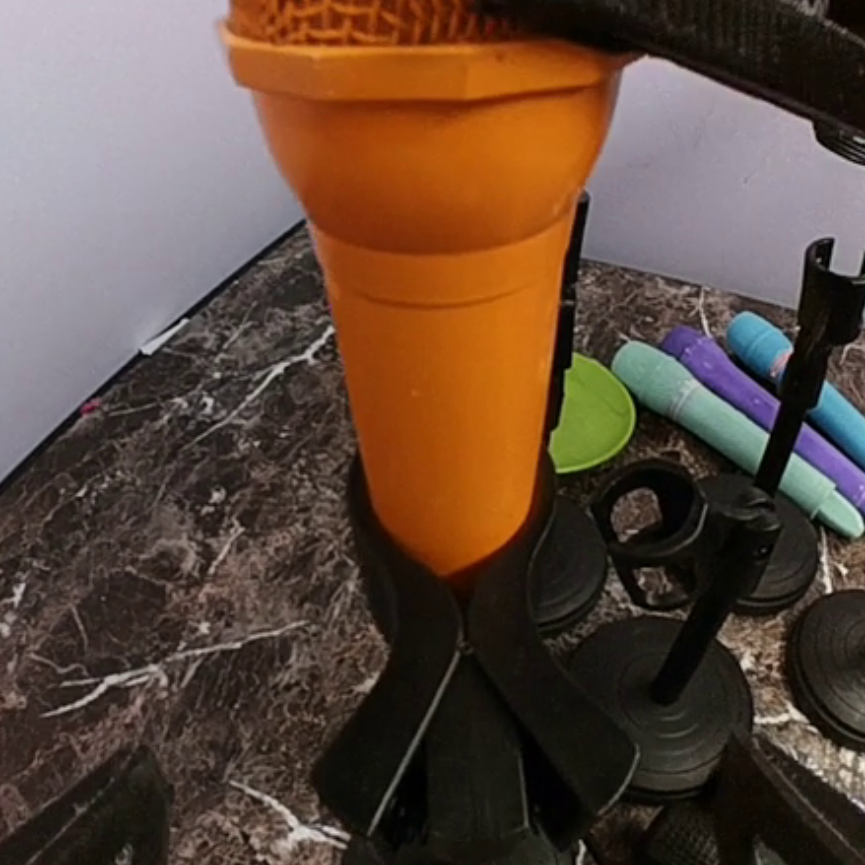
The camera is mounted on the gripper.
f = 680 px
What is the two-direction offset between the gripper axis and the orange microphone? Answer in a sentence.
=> For a straight-on approach to the orange microphone, shift the end effector 0.2 cm to the left and 8.9 cm up.
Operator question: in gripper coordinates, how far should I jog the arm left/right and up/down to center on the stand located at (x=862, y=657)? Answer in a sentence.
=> The in-plane displacement from the gripper axis to the stand located at (x=862, y=657) amounts to 25.2 cm to the right and 16.6 cm down.
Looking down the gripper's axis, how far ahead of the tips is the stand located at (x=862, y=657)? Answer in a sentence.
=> In the gripper's forward direction, the gap from the tips to the stand located at (x=862, y=657) measures 18.3 cm.
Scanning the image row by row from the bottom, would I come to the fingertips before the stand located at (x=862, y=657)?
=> Yes.
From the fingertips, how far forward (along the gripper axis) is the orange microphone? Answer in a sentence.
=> The along-axis distance from the fingertips to the orange microphone works out to 0.8 cm.
